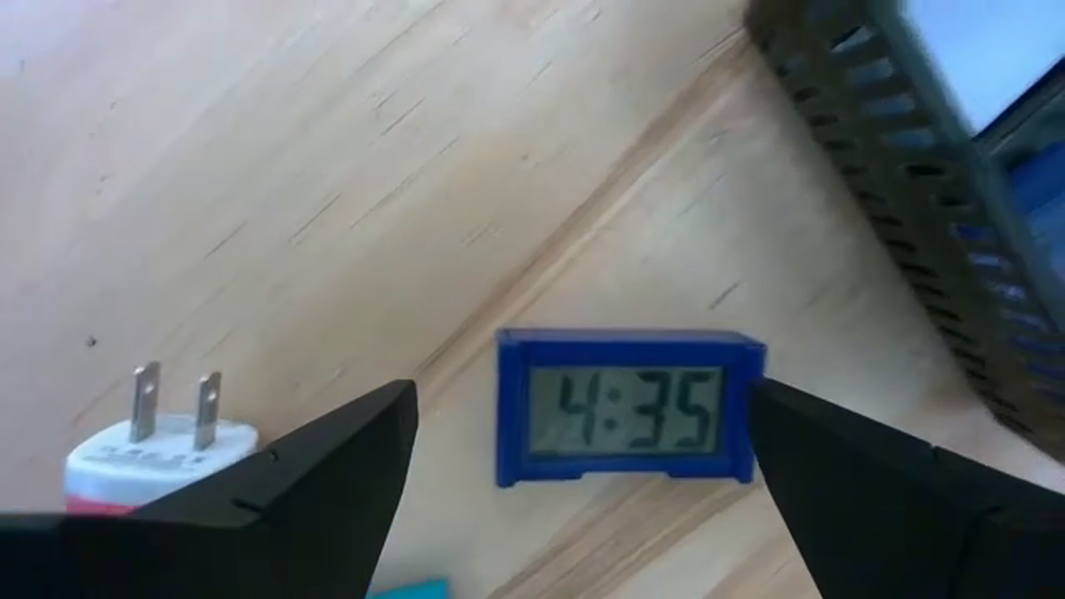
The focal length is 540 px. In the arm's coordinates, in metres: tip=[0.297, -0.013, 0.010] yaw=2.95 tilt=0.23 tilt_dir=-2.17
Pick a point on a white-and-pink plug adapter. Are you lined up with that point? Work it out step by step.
White-and-pink plug adapter: pixel (158, 450)
Spot straight below the gripper: (576, 379)
Error right in the picture ≈ -0.088 m
Error up in the picture ≈ -0.010 m
Picture right, in the arm's axes = (cos(yaw), sin(yaw)) = (cos(2.95), sin(2.95)) = (-0.982, 0.190)
Picture up, in the arm's axes = (-sin(yaw), cos(yaw)) = (-0.190, -0.982)
Move = error right × picture right + error up × picture up = -0.088 × (-0.982, 0.190) + (-0.010) × (-0.190, -0.982) = (0.088, -0.007) m
Target = tip + move = (0.297, -0.013) + (0.088, -0.007) = (0.385, -0.020) m
Length of the move = √(0.088² + (-0.007)²) = 0.088 m
Lined up (within 0.02 m)? 0.088 ≥ 0.02, so no
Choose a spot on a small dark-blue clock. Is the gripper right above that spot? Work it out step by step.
Small dark-blue clock: pixel (629, 408)
Spot straight below the gripper: (576, 379)
Error right in the picture ≈ 0.013 m
Error up in the picture ≈ -0.008 m
Picture right, in the arm's axes = (cos(yaw), sin(yaw)) = (cos(2.95), sin(2.95)) = (-0.982, 0.190)
Picture up, in the arm's axes = (-sin(yaw), cos(yaw)) = (-0.190, -0.982)
Move = error right × picture right + error up × picture up = 0.013 × (-0.982, 0.190) + (-0.008) × (-0.190, -0.982) = (-0.011, 0.010) m
Target = tip + move = (0.297, -0.013) + (-0.011, 0.010) = (0.286, -0.003) m
Length of the move = √((-0.011)² + 0.010²) = 0.015 m
Lined up (within 0.02 m)? 0.015 < 0.02, so yes
